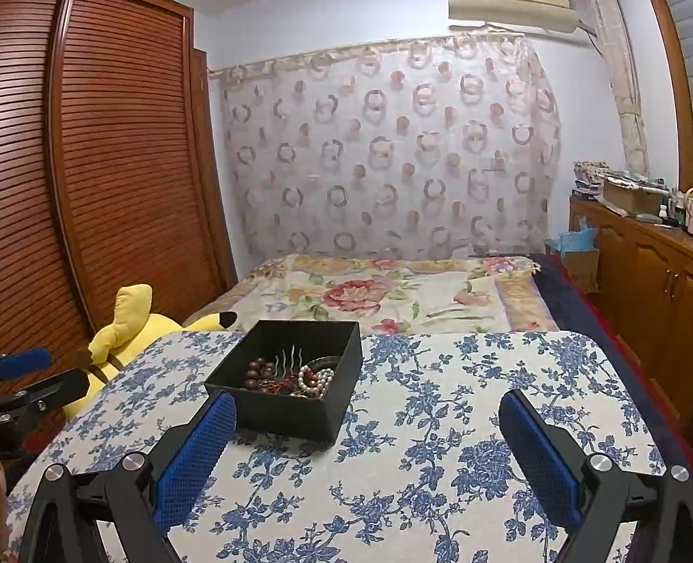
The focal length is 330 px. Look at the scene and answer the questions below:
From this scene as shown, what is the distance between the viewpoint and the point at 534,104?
162.3cm

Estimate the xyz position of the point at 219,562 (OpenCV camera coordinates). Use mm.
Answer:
(-99, 203, 158)

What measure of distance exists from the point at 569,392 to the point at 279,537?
0.30 m

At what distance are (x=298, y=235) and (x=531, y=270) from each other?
1.60 metres

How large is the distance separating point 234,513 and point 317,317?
2.990 ft

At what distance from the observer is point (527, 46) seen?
58.23 inches

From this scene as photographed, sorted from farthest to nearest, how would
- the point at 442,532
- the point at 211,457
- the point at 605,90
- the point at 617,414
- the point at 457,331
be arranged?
the point at 605,90 > the point at 457,331 > the point at 617,414 > the point at 442,532 > the point at 211,457

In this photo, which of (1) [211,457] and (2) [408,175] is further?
(2) [408,175]

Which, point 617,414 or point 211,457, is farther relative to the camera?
point 617,414

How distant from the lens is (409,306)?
111.9 centimetres

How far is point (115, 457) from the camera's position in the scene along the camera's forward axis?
0.835 feet

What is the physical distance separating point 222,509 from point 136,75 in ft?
4.42

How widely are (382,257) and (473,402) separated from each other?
1.99m

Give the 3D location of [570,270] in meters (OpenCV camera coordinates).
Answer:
(1.227, -0.078, 1.492)

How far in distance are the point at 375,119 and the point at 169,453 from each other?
2.18 m

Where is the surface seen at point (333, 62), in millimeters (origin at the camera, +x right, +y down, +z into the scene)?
(-113, -1477, 1832)

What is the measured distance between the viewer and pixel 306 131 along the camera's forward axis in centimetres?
204.4

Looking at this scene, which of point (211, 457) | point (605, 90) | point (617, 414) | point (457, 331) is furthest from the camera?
point (605, 90)

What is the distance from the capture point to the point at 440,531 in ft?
0.56

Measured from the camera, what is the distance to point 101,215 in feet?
2.64

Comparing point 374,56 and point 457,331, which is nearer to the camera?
point 457,331

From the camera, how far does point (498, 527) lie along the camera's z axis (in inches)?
6.36

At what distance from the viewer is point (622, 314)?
120.5 cm
